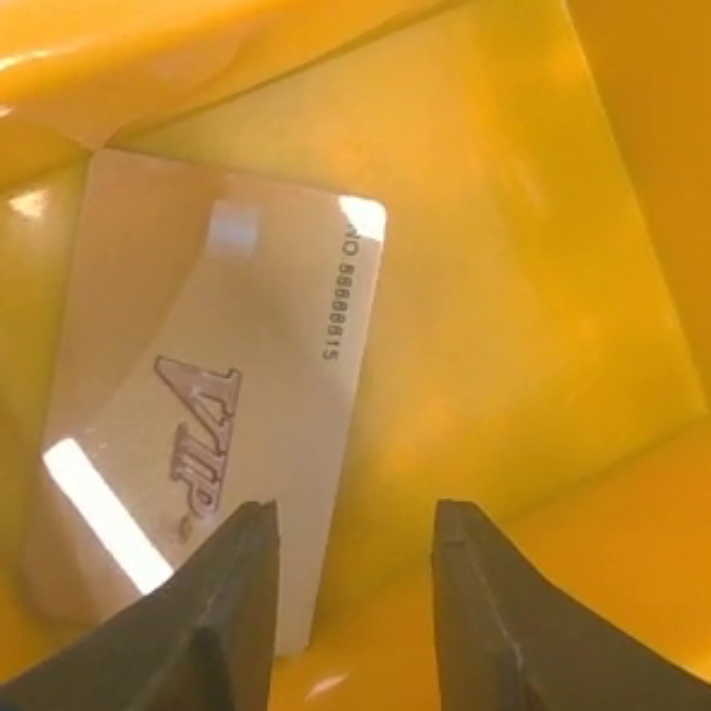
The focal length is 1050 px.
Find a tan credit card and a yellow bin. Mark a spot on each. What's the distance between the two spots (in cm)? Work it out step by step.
Tan credit card: at (227, 261), depth ≈ 19.0 cm
Yellow bin: at (560, 37), depth ≈ 20.6 cm
Difference across the image ≈ 7.9 cm
Depth difference = 20.6 - 19.0 = 1.6 cm
Straight-line distance = sqrt(difference across the image^2 + depth difference^2) = sqrt(7.9^2 + 1.6^2) = 8.1 cm
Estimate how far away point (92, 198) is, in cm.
18.6
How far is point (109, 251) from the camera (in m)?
0.187
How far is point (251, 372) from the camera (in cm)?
19.2
